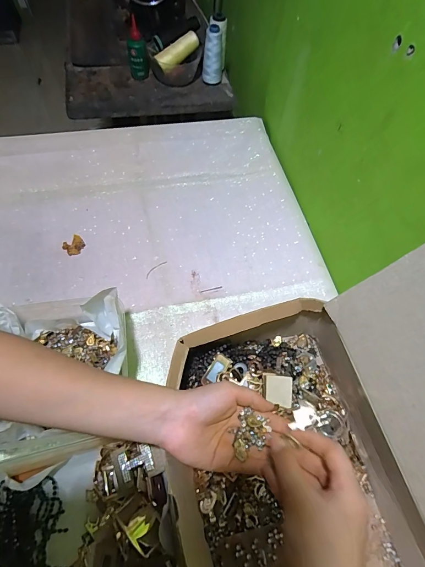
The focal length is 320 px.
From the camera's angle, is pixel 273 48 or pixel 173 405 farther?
pixel 273 48

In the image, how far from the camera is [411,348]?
306 millimetres

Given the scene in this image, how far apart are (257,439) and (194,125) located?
24.43 inches

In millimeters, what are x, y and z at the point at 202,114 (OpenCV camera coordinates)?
(-23, -397, 752)

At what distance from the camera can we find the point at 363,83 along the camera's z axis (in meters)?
0.40

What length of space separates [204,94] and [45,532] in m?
0.84

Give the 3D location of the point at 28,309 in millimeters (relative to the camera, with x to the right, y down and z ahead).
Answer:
(-236, 34, 412)

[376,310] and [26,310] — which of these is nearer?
[376,310]

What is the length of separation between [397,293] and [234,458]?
22.8 centimetres

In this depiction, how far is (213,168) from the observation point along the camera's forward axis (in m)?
0.63

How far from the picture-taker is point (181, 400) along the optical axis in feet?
0.98

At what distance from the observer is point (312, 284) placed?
0.52 m

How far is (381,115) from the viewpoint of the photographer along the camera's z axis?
37.5 cm

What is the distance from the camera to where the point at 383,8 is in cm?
34.8

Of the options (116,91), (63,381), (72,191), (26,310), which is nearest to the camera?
(63,381)

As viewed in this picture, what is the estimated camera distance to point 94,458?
385mm

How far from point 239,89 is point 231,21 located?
0.17 meters

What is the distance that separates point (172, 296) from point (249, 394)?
22.5 centimetres

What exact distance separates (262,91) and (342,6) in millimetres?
278

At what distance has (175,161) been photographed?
63.7 centimetres

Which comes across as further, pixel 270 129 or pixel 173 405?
pixel 270 129

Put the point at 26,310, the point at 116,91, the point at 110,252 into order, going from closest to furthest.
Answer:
the point at 26,310
the point at 110,252
the point at 116,91

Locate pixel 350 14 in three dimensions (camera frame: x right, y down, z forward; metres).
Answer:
(0.175, -0.342, 0.408)
